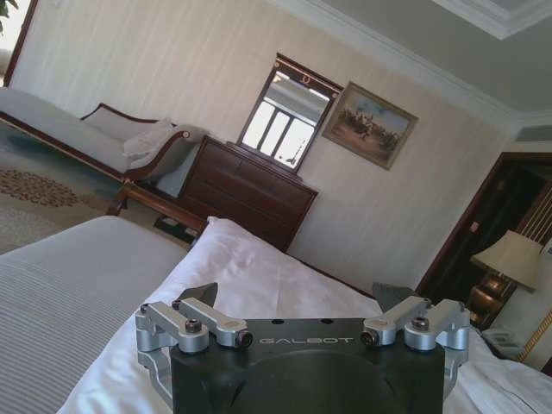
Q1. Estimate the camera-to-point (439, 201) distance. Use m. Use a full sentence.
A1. The range from the camera to point (439, 201) is 3.59 metres.

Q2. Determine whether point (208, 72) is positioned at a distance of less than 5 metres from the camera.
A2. Yes

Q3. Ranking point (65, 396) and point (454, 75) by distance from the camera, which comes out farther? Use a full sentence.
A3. Of point (65, 396) and point (454, 75), the one farther from the camera is point (454, 75).

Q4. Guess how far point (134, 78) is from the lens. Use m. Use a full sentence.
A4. From the lens, point (134, 78) is about 3.40 metres away.

